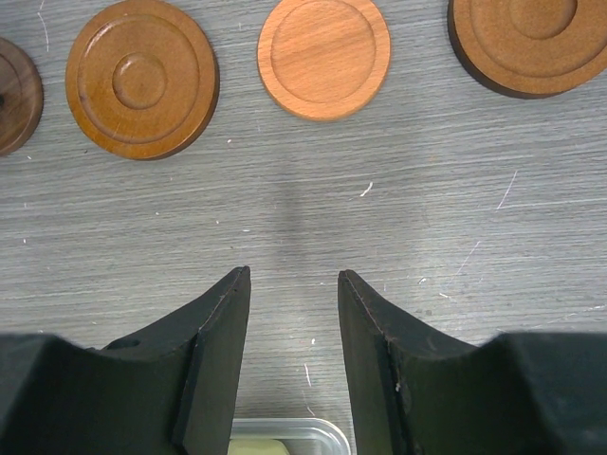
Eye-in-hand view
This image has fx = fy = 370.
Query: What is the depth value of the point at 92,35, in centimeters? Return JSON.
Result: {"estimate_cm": 25.8}
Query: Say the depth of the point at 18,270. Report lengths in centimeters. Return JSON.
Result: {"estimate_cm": 28.2}
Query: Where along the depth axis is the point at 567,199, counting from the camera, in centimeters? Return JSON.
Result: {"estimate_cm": 24.2}
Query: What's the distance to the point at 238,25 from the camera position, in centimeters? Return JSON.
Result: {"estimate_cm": 25.8}
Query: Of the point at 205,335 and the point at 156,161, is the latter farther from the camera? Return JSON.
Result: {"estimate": true}
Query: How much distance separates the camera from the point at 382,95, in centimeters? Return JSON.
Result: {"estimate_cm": 25.1}
